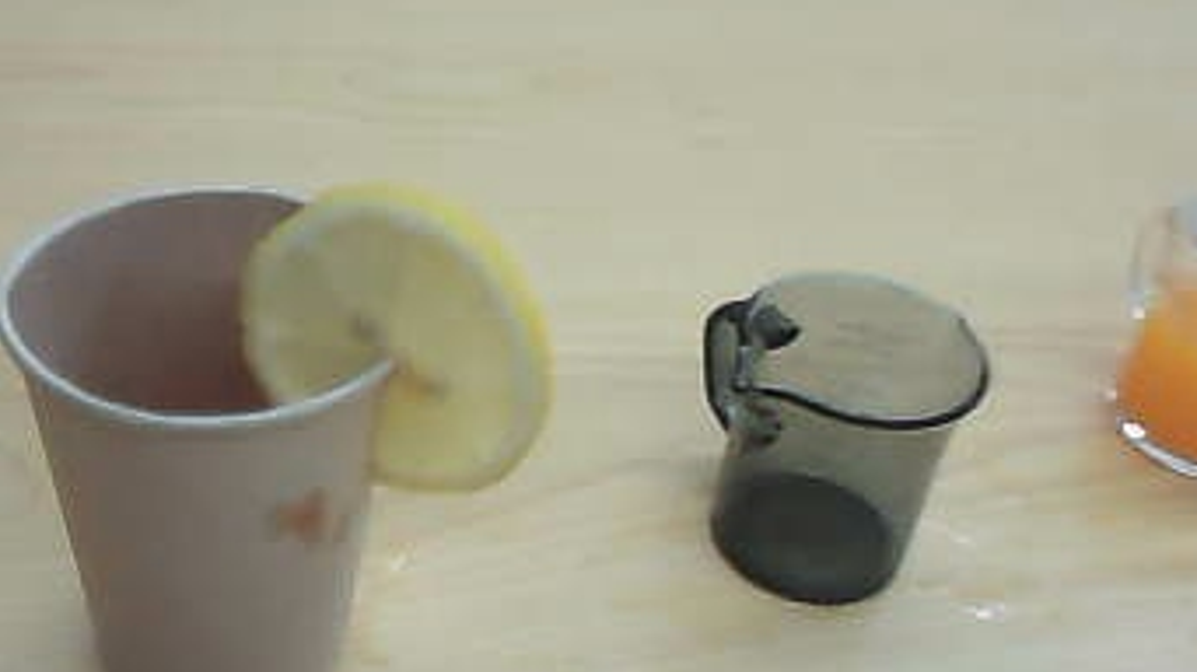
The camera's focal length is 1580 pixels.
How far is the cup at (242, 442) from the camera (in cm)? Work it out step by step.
Actual span ~ 6.2 cm
Endpoints: (61, 499), (375, 401)
Span in pixels = sqrt((375 - 61)**2 + (499 - 401)**2) = 329 px
Distance from the camera = focal length * actual span / span in pixels = 1580 * 6.2 / 329 = 29.8 cm
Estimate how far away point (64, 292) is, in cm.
30.5
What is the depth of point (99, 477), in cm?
28.1
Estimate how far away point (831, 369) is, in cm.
39.1
